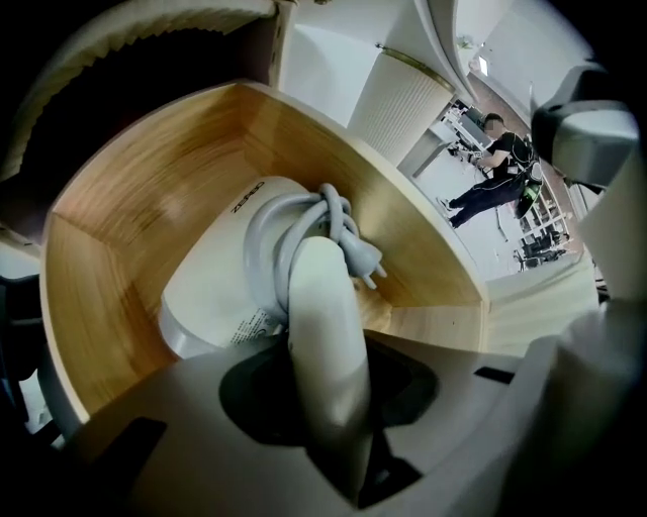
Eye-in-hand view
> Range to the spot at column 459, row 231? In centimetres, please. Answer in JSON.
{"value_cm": 146.6}
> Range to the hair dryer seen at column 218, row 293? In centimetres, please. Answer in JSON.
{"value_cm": 7.3}
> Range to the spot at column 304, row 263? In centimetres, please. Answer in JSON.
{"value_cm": 8.0}
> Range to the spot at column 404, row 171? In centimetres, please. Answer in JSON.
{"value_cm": 116.7}
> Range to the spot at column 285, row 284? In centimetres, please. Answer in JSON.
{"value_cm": 8.0}
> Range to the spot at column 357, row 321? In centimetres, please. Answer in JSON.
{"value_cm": 7.4}
